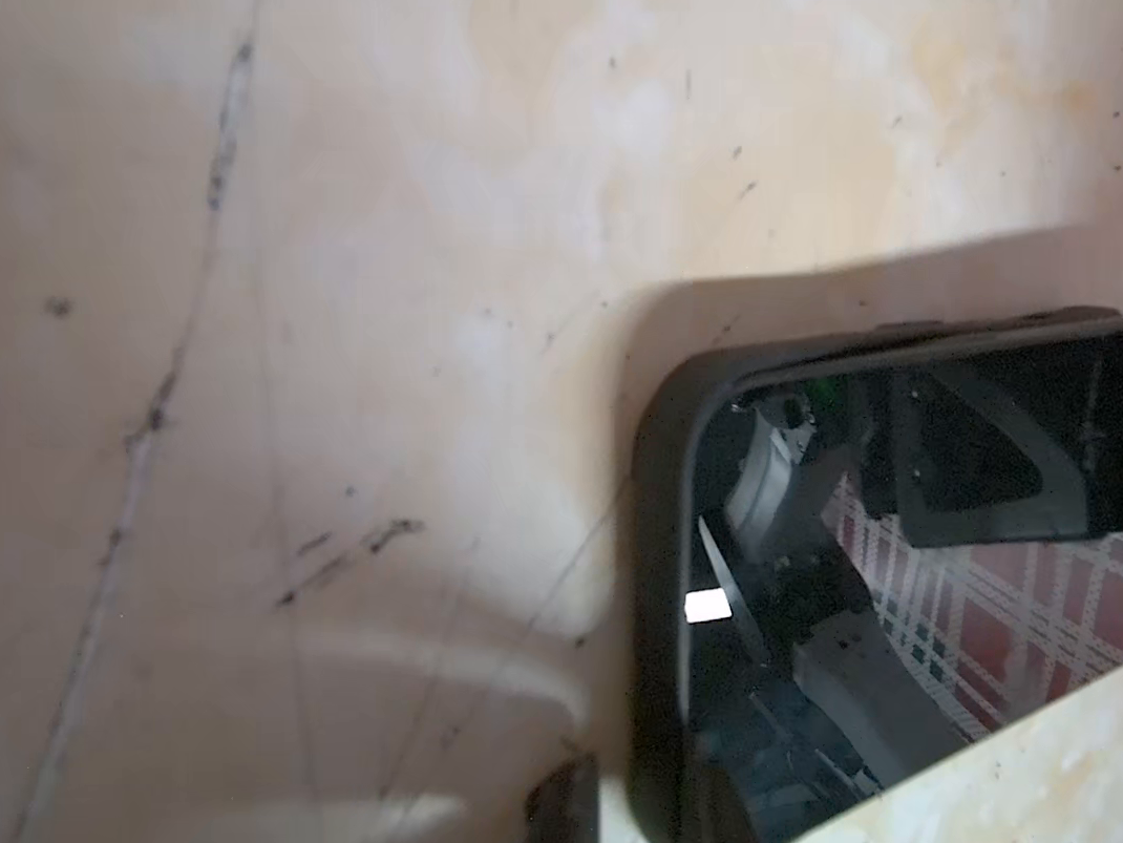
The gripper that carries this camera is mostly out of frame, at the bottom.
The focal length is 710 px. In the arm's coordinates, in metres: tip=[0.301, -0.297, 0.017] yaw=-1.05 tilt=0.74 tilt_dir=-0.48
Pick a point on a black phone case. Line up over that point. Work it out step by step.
Black phone case: pixel (655, 541)
Where the gripper would land: (598, 779)
Offset right in the image ≈ 0.005 m
Offset up in the image ≈ 0.033 m
Image right, in the arm's axes = (cos(yaw), sin(yaw)) = (cos(-1.05), sin(-1.05)) = (0.498, -0.867)
Image up, in the arm's axes = (-sin(yaw), cos(yaw)) = (0.867, 0.498)
Move = offset right × image right + offset up × image up = 0.005 × (0.498, -0.867) + 0.033 × (0.867, 0.498) = (0.031, 0.012) m
New position = tip + move = (0.301, -0.297) + (0.031, 0.012) = (0.332, -0.285) m
Distance to move = √(0.031² + 0.012²) = 0.033 m
Lined up already (within 0.02 m)? 0.033 ≥ 0.02, so no
